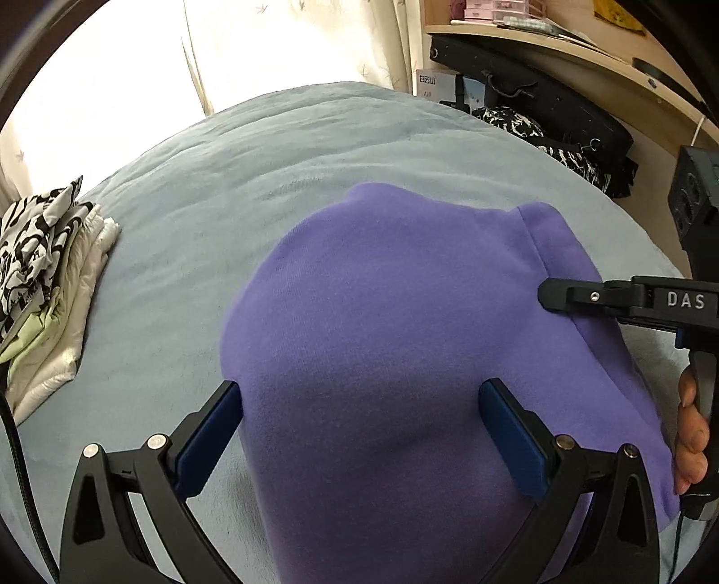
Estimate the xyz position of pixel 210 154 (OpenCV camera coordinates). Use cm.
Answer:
(-30.4, -31.0, 45.4)

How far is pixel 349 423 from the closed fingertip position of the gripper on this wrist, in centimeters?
3.6

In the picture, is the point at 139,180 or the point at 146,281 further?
the point at 139,180

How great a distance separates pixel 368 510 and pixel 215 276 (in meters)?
0.237

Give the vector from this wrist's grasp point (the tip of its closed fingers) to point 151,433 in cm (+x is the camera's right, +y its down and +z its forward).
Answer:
(-15.7, 6.4, 2.0)

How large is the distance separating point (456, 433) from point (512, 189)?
307 mm

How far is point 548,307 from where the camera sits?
13.0cm

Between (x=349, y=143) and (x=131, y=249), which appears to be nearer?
(x=131, y=249)

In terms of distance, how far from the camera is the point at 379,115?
46.5 cm

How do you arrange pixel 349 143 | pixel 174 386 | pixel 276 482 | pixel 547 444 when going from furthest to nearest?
pixel 349 143 > pixel 174 386 > pixel 276 482 > pixel 547 444

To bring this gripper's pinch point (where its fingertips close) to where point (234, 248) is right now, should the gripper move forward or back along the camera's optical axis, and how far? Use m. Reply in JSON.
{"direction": "forward", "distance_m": 0.133}

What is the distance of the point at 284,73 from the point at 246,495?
122.1cm

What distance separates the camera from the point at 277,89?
816 mm

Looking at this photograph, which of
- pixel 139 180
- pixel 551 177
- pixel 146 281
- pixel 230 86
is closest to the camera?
pixel 146 281

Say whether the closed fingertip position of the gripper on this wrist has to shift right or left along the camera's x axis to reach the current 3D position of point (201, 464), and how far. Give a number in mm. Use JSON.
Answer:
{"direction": "left", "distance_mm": 51}

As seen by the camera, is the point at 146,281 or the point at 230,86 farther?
the point at 230,86

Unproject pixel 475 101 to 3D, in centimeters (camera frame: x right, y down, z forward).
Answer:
(41.4, -71.6, 71.8)

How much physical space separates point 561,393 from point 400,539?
4.01 inches

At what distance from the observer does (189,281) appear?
0.242 metres

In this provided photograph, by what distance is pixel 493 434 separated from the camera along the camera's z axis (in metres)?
0.091

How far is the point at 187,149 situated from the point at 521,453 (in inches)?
31.80

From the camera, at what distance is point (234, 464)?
0.140 meters

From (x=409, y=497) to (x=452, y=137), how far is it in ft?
1.592

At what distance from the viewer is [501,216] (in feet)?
0.529

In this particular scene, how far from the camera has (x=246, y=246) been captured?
26.2cm

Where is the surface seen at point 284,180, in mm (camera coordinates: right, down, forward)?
(-98, -166, 336)

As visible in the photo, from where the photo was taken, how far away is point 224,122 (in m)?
0.634
